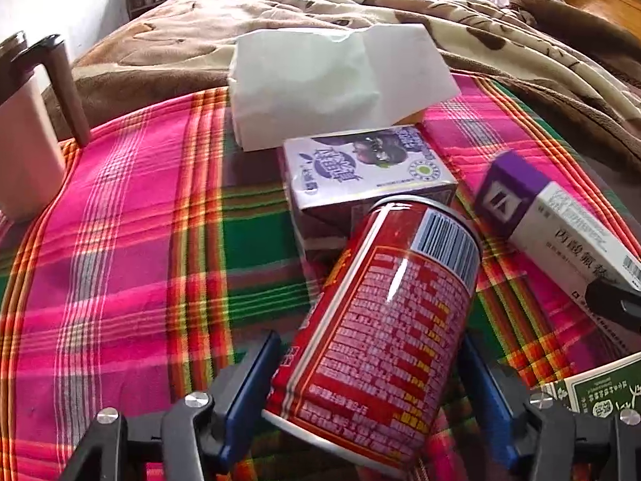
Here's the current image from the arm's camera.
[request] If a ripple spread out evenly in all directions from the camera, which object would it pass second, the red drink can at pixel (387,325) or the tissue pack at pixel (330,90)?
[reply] The tissue pack
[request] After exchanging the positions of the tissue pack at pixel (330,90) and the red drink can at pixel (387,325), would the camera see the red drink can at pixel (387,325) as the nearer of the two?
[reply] No
